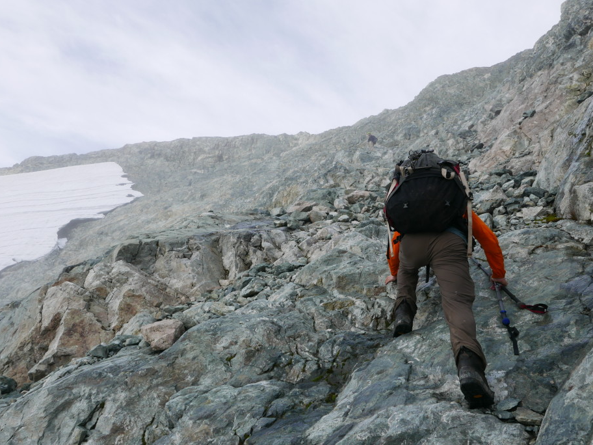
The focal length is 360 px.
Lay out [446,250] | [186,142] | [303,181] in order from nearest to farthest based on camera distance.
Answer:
[446,250] < [303,181] < [186,142]

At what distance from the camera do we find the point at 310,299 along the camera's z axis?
22.4 ft

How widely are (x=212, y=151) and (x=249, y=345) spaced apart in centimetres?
5667

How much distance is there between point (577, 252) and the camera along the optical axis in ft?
18.2

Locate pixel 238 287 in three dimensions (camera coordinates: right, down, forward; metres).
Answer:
(-1.45, 1.62, 9.07)

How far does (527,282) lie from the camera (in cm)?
531

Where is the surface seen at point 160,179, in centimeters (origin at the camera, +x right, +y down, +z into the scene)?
(-1938, -618, 5157)

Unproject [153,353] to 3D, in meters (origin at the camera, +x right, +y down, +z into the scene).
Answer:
(-2.46, 2.25, 6.20)

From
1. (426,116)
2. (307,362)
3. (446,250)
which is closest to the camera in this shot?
(446,250)

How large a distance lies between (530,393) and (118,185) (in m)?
53.5

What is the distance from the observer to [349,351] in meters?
5.39

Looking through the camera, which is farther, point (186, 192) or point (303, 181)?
point (186, 192)

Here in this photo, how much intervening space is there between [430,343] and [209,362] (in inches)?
130

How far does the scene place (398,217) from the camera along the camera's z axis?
183 inches

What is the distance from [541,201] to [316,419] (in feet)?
24.6

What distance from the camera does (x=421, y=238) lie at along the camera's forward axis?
4.68m

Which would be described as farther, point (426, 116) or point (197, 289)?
point (426, 116)

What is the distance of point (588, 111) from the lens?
28.0 feet

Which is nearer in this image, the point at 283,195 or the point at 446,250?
the point at 446,250

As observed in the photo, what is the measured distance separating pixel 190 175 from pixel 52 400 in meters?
48.7

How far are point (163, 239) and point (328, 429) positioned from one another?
9.67 meters

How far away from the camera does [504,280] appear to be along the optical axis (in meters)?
5.14

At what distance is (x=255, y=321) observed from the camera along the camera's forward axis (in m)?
6.28
